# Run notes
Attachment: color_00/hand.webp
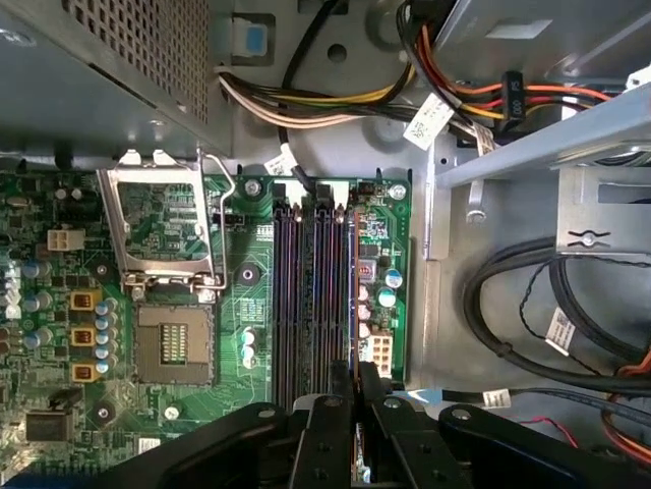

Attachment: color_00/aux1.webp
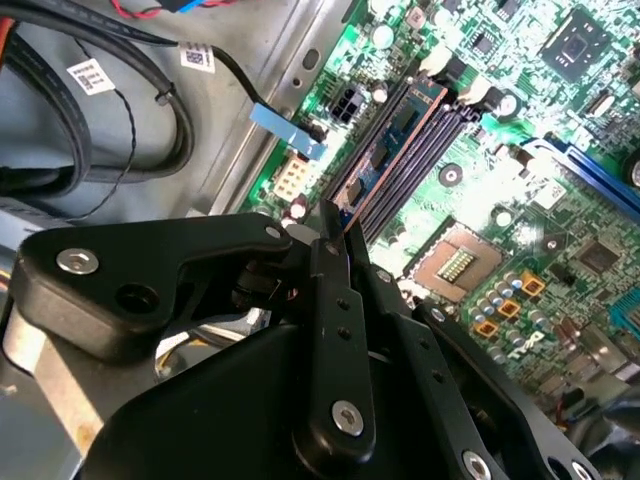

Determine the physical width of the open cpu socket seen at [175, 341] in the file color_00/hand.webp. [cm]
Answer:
roughly 3.8 centimetres
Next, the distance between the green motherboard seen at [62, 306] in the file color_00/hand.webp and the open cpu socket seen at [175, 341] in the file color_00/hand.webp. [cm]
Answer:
roughly 6.1 centimetres
